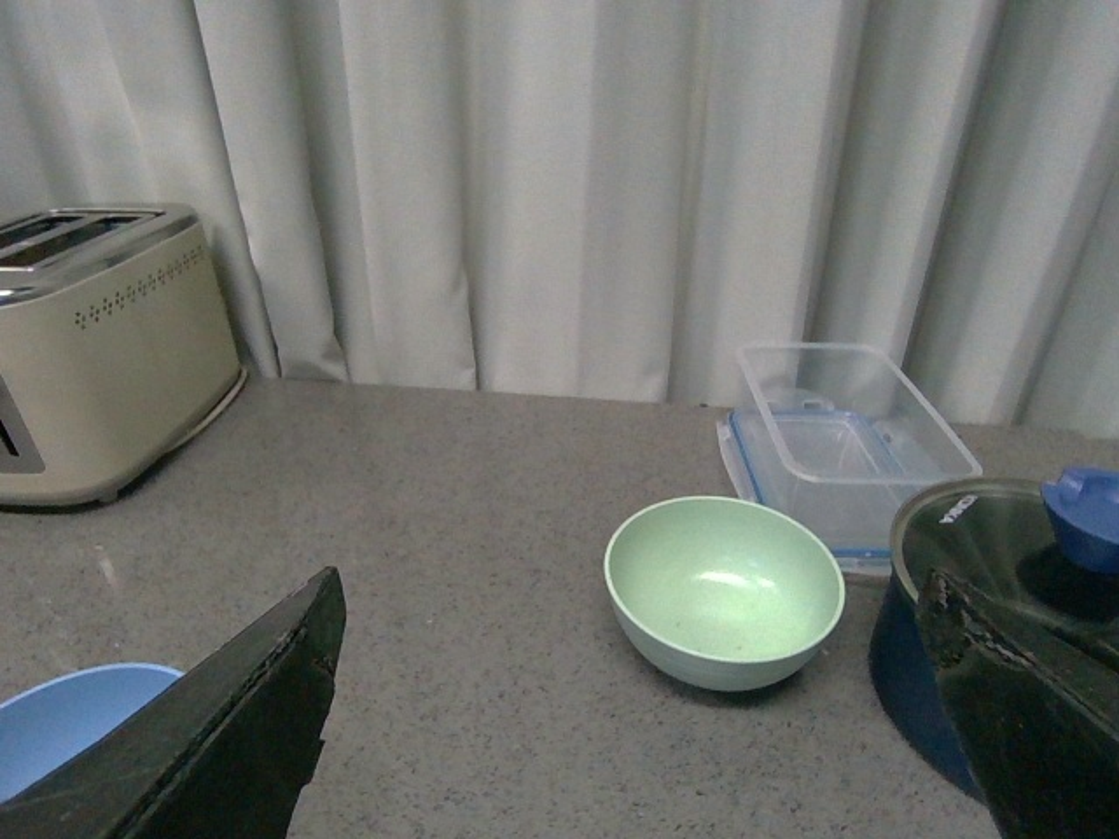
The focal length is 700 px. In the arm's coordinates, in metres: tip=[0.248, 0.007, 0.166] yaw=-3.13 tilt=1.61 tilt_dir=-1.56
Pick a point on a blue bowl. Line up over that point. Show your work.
Blue bowl: pixel (48, 724)
Where the gripper would land: below the image
Offset right in the image: about -0.252 m
Offset up in the image: about 0.141 m
Image right, in the arm's axes = (cos(yaw), sin(yaw)) = (cos(-3.13), sin(-3.13)) = (-1.000, -0.012)
Image up, in the arm's axes = (-sin(yaw), cos(yaw)) = (0.012, -1.000)
Move = offset right * image right + offset up * image up = -0.252 * (-1.000, -0.012) + 0.141 * (0.012, -1.000) = (0.254, -0.138) m
Goal = tip + move = (0.248, 0.007) + (0.254, -0.138) = (0.502, -0.131) m
Distance to move = sqrt(0.254^2 + (-0.138)^2) = 0.289 m
Lined up to begin with (within 0.02 m)? 0.289 >= 0.02, so no
